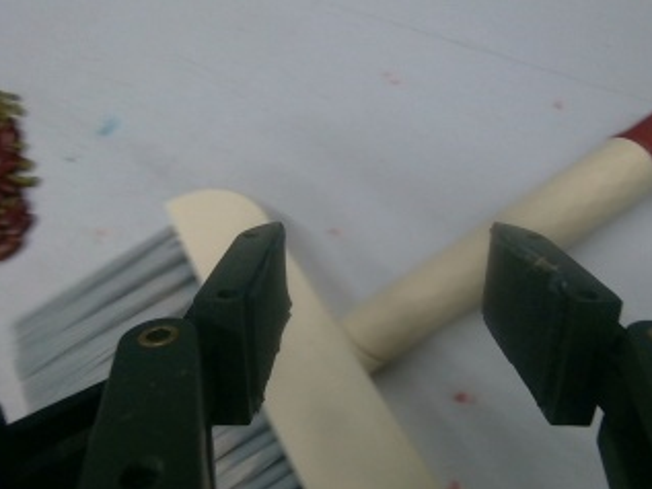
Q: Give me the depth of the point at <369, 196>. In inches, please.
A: about 7.1 inches
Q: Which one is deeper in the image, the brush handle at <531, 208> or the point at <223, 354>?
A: the brush handle at <531, 208>
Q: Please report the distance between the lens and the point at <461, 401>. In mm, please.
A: about 141 millimetres
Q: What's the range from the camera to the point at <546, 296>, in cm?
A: about 7.5 centimetres
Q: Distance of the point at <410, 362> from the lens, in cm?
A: about 15.0 centimetres
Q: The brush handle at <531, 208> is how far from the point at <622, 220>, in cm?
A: about 3.7 centimetres
